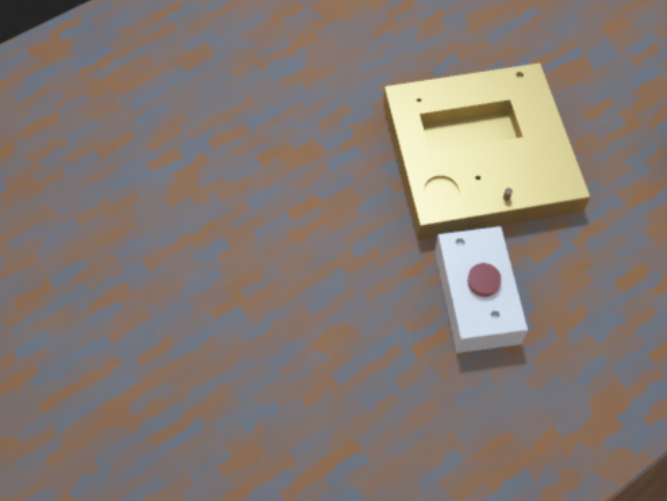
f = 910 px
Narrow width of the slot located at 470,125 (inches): 1.5 inches
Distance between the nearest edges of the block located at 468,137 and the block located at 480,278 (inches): 0.5 inches
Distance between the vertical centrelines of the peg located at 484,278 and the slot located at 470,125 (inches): 5.4 inches
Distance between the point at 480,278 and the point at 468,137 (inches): 5.5 inches
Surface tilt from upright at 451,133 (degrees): 90°
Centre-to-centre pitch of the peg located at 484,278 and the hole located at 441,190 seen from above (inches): 3.2 inches
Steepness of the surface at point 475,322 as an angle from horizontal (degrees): 0°
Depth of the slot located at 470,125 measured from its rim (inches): 0.6 inches
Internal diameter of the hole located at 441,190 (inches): 1.1 inches
